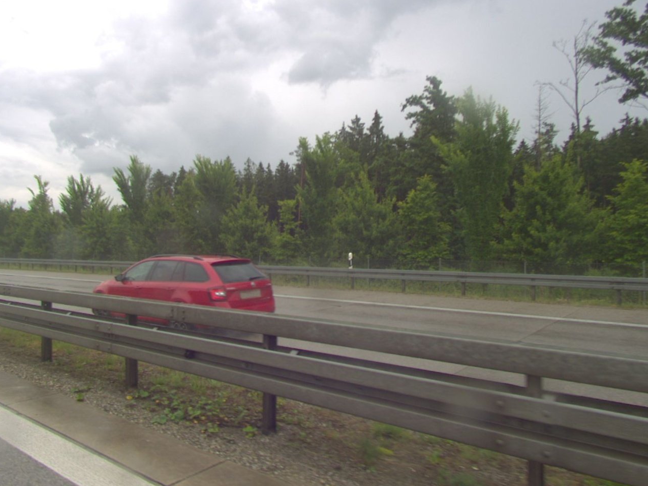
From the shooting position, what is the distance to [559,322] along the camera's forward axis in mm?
10476

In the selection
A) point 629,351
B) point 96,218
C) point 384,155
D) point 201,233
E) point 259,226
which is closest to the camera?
point 629,351

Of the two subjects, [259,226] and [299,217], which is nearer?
[299,217]

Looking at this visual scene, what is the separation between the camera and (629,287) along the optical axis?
44.4ft

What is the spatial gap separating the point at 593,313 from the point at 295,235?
14.8 meters

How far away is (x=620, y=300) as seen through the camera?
45.0 ft

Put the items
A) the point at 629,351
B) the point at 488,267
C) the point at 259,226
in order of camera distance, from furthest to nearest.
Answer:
the point at 259,226, the point at 488,267, the point at 629,351

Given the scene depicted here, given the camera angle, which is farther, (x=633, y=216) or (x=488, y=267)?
(x=488, y=267)

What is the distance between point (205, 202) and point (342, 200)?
8625 mm

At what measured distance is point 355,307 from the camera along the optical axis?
6.85 m

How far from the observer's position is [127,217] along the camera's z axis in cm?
3129

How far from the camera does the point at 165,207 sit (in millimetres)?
30335

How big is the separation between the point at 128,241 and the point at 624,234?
1162 inches

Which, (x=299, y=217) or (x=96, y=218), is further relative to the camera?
(x=96, y=218)

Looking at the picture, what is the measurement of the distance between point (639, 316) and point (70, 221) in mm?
35474

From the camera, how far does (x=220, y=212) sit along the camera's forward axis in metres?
27.4

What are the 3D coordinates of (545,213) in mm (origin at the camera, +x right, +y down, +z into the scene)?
(7310, -964, 17658)

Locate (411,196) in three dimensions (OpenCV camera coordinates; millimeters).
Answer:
(3430, -1797, 20531)

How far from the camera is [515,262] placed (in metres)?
18.9

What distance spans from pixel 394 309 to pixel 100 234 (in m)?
31.5

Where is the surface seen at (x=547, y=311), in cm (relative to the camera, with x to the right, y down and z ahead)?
(509, 152, 1220)

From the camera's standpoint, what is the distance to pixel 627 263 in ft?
55.6

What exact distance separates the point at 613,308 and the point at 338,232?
1083 centimetres
